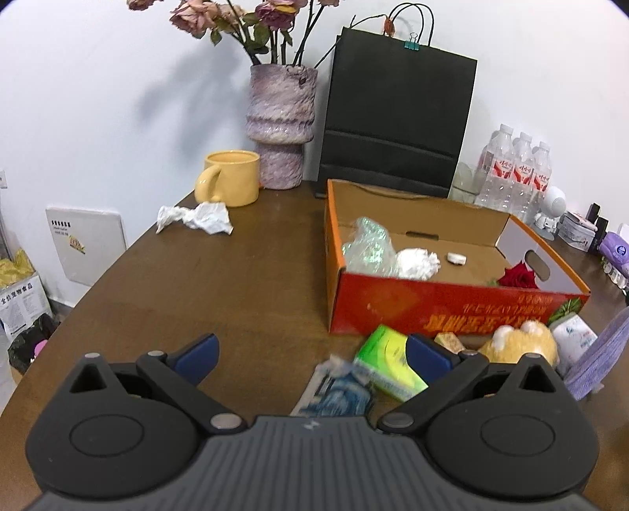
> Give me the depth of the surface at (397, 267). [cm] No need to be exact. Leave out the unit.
32
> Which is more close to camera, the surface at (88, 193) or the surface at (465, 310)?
surface at (465, 310)
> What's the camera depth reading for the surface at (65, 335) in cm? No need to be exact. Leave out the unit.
21
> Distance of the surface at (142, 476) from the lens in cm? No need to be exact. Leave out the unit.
4
